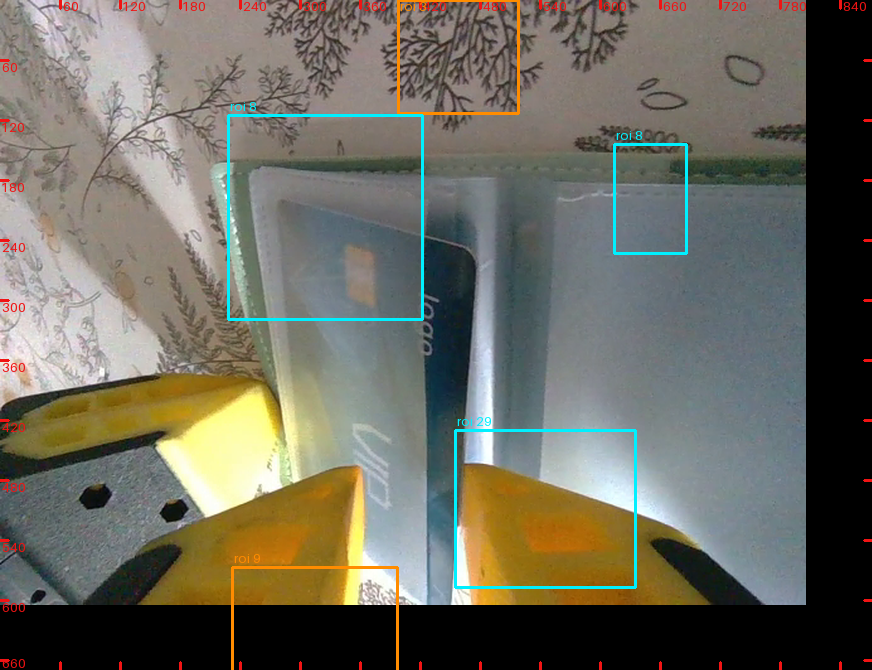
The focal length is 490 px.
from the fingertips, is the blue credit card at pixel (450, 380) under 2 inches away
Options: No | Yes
Yes
